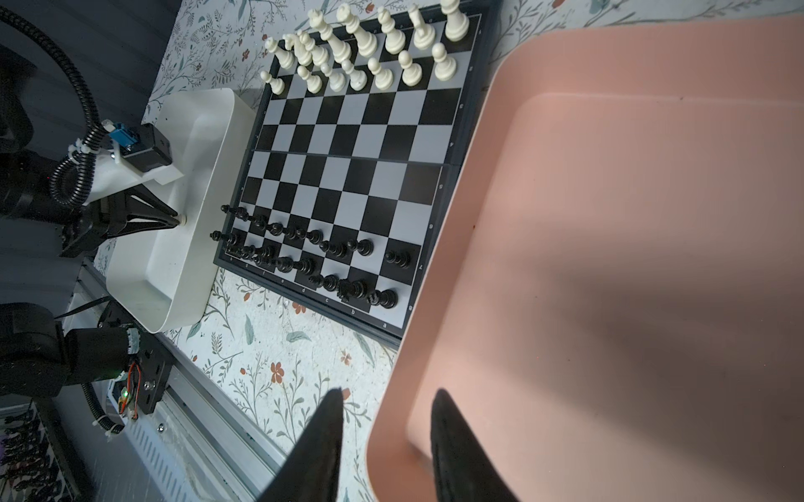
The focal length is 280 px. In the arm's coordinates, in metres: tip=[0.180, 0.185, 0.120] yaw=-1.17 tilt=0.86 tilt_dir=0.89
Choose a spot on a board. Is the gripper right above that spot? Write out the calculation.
Board: at (348, 143)
Where the gripper would land: (463, 365)
Error right in the image ≈ -0.080 m
Error up in the image ≈ 0.167 m
Image right, in the arm's axes = (cos(yaw), sin(yaw)) = (cos(-1.17), sin(-1.17)) = (0.390, -0.921)
Image up, in the arm's axes = (-sin(yaw), cos(yaw)) = (0.921, 0.390)
Move = error right · image right + error up · image up = -0.080 · (0.390, -0.921) + 0.167 · (0.921, 0.390) = (0.123, 0.139) m
Target = tip + move = (0.180, 0.185) + (0.123, 0.139) = (0.303, 0.324) m
Distance to move = √(0.123² + 0.139²) = 0.186 m
Lined up (within 0.02 m)? 0.186 ≥ 0.02, so no
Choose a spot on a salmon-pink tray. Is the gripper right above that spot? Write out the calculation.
Salmon-pink tray: at (652, 218)
Where the gripper would land: (463, 365)
Error right in the image ≈ 0.110 m
Error up in the image ≈ 0.075 m
Image right, in the arm's axes = (cos(yaw), sin(yaw)) = (cos(-1.17), sin(-1.17)) = (0.390, -0.921)
Image up, in the arm's axes = (-sin(yaw), cos(yaw)) = (0.921, 0.390)
Move = error right · image right + error up · image up = 0.110 · (0.390, -0.921) + 0.075 · (0.921, 0.390) = (0.112, -0.072) m
Target = tip + move = (0.180, 0.185) + (0.112, -0.072) = (0.292, 0.113) m
Distance to move = √(0.112² + (-0.072)²) = 0.133 m
Lined up (within 0.02 m)? 0.133 ≥ 0.02, so no
